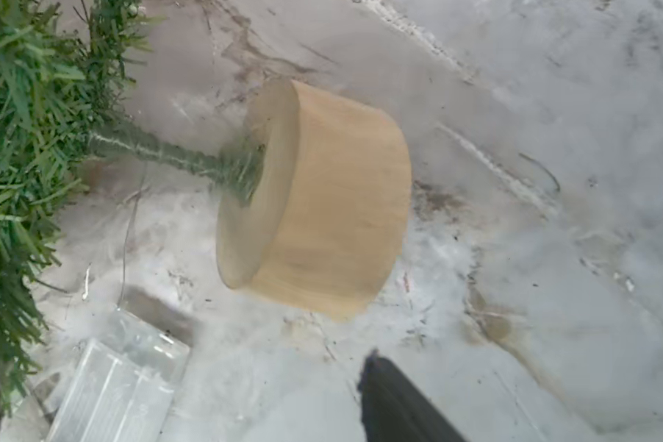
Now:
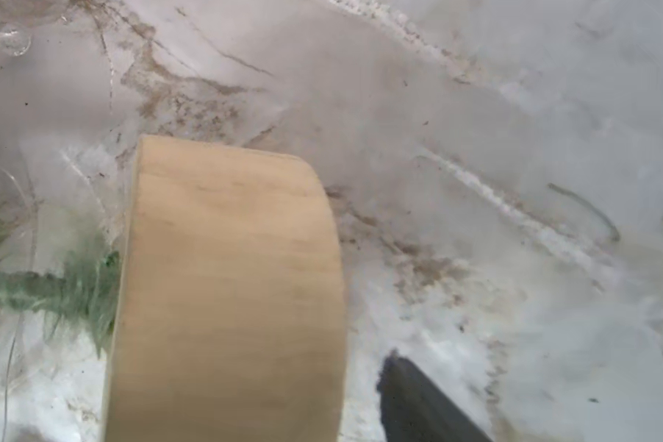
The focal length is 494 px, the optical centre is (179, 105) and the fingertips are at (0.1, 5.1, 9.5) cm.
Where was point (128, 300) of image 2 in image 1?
[297, 155]
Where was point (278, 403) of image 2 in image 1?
[371, 225]
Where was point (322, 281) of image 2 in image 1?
[400, 167]
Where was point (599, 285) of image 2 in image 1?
[545, 217]
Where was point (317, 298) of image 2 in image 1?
[397, 175]
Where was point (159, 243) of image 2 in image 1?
[313, 129]
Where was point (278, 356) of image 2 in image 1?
[374, 201]
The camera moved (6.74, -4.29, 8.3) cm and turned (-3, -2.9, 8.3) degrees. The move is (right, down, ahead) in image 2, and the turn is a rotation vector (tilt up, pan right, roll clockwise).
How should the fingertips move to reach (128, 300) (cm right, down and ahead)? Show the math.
Match in image 1: (297, 155)
Lens distortion: small
With the camera's turn undone = (297, 155) rotated by (3, 2.9, -8.3) degrees = (328, 110)
Disparity in x = 328 - 128 = 200 px
Pixels from centre = 328 - 179 = 149 px
Depth = (focal length · move right - pixels from centre · move ahead) / disparity = (494 · 6.74 - 149 · 8.3) / 200 = (3329.56 - 1236.7) / 200 = 2092.86 / 200 = 10.5 cm
Right of the camera ≈ -1.1 cm
Down from the camera ≈ 3.8 cm
Offset = (right, down, depth) - fingertips = (-1.1, 3.8, 10.5) - (0.1, 5.1, 9.5) = (-1.2, -1.3, 1.0) cm
Would closing now pinch that exact spot? maybe
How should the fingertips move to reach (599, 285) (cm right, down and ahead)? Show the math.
Match in image 1: (545, 217)
Lens distortion: small
With the camera's turn undone = (545, 217) rotated by (3, 2.9, -8.3) degrees = (593, 137)
Disparity in y = 137 - 285 = -148 px
Pixels from centre = 137 - 105 = 32 px
Depth = (focal length · move down - pixels from centre · move ahead) / disparity = (494 · (-4.29) - 32 · 8.3) / (-148) = (-2119.26 - 265.6) / (-148) = -2384.86 / (-148) = 16.1 cm
Right of the camera ≈ 13.7 cm
Down from the camera ≈ 5.5 cm
Offset = (right, down, depth) - fingertips = (13.7, 5.5, 16.1) - (0.1, 5.1, 9.5) = (13.6, 0.4, 6.6) cm
Would closing now pinch that exact spot? no
